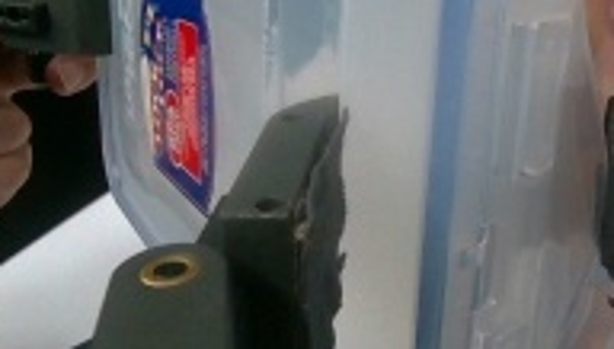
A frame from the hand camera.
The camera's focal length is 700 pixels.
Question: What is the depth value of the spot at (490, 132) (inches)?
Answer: Depth: 3.4 in.

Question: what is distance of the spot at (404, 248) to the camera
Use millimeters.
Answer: Around 99 mm.

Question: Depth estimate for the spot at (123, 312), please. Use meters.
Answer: Estimated at 0.066 m.

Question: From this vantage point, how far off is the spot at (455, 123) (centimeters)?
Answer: 8.6 cm.

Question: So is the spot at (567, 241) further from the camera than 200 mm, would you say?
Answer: no

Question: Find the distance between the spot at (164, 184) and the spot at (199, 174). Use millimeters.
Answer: roughly 33 mm

